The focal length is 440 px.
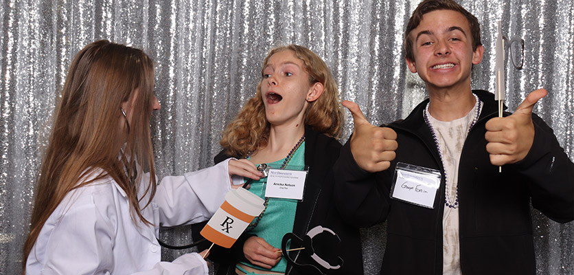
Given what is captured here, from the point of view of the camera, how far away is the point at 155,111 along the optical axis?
6.91 ft

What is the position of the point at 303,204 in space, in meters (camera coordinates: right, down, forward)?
(0.06, 0.24, 1.60)

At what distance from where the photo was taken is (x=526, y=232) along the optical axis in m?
1.38

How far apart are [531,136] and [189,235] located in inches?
60.0

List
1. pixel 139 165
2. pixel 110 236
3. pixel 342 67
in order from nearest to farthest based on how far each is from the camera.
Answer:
pixel 110 236, pixel 139 165, pixel 342 67

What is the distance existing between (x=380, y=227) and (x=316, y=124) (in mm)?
564

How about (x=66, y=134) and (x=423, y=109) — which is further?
(x=423, y=109)

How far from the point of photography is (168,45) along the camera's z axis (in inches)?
82.8

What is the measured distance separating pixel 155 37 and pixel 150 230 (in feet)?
3.42

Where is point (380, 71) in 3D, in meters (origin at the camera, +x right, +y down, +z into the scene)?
(0.43, -0.31, 2.06)

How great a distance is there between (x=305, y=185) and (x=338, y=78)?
67 centimetres

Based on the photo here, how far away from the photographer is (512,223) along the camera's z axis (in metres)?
1.37

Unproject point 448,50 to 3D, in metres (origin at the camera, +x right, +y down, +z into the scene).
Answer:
(0.55, -0.30, 1.53)

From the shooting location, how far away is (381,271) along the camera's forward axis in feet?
4.97

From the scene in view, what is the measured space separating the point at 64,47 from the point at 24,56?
183 millimetres

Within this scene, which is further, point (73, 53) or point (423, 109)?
point (73, 53)

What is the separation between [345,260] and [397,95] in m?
0.84

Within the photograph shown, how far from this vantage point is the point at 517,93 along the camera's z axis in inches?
76.1

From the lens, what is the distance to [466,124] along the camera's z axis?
1534mm

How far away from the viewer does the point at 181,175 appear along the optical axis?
6.27ft

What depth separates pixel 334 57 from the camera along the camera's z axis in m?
2.08

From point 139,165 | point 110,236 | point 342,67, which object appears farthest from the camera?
point 342,67
